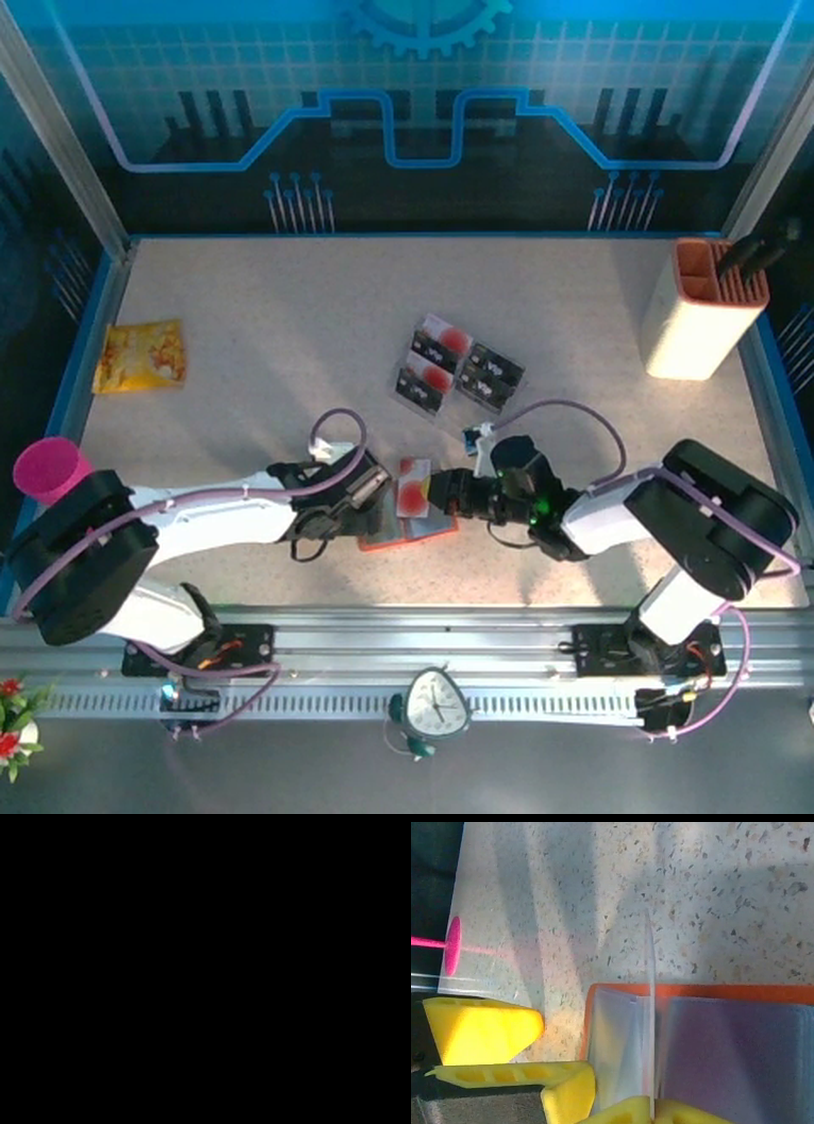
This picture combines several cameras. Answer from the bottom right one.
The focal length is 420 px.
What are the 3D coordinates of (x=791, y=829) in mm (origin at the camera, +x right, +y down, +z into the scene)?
(50, -40, 111)

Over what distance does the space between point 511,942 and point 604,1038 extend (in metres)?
0.174

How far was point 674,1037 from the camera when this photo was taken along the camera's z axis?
13.6cm

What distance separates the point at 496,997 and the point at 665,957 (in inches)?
8.66

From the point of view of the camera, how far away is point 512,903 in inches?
13.12

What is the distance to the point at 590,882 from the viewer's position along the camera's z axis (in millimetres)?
217

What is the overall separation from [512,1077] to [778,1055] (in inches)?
3.72

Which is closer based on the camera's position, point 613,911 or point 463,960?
point 613,911

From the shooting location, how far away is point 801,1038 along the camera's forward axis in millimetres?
93

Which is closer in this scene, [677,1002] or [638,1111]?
[638,1111]

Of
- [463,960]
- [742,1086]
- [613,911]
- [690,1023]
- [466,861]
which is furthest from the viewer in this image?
[466,861]

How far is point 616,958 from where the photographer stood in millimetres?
185

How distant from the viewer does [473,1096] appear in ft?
0.434

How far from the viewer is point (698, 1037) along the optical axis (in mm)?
125

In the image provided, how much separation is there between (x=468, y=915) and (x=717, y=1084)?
41.6 centimetres

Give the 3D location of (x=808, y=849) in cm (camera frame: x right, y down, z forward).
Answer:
(5.2, -3.3, 10.6)

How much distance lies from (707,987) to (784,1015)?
0.035m

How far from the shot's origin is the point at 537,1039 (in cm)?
25.5

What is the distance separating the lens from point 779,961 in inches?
4.33

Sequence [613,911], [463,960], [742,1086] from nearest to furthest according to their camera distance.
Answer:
[742,1086]
[613,911]
[463,960]

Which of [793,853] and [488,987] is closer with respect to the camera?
[793,853]

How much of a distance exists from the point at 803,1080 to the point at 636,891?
11.0 cm

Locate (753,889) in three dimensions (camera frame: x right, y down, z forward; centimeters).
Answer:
(4.2, -2.5, 12.1)
